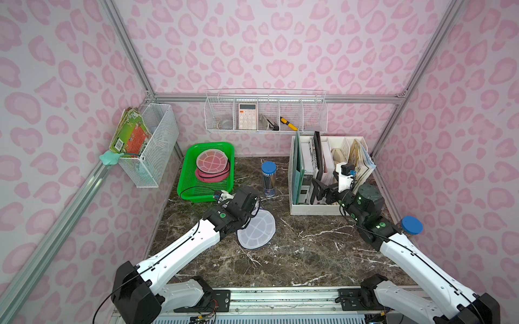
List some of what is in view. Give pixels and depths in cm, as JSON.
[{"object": "blue lid pencil jar", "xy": [268, 168], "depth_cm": 90.2}, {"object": "yellow black utility knife", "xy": [282, 120], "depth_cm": 100.6}, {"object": "white calculator", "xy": [247, 113], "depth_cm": 96.1}, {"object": "green folder", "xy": [298, 172], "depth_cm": 74.8}, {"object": "clear tape roll", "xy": [227, 124], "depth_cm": 95.1}, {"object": "blue lid jar", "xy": [410, 224], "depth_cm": 72.8}]
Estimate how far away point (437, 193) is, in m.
0.834
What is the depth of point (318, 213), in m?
0.963
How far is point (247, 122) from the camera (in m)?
0.970
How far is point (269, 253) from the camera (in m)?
0.867
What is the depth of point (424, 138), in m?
0.890
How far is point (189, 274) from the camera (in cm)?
81.5
